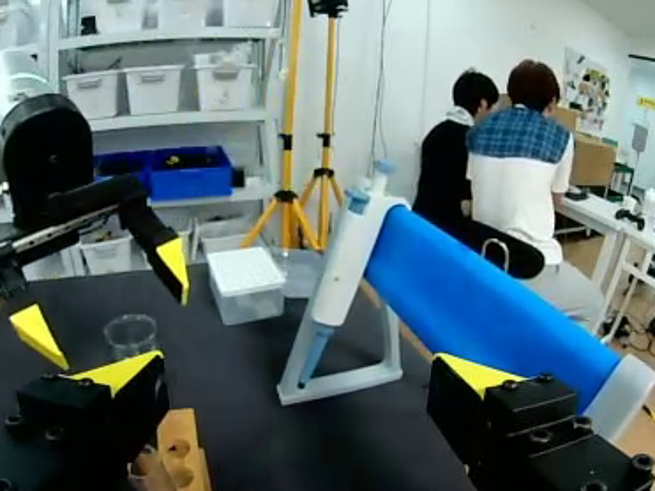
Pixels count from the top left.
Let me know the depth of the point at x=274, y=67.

approximately 1.96 metres

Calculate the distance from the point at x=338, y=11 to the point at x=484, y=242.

approximately 1.41 metres

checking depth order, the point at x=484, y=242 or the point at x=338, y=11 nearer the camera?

the point at x=484, y=242

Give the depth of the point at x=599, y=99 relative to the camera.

approximately 3.51 metres

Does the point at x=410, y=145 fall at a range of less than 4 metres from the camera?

yes

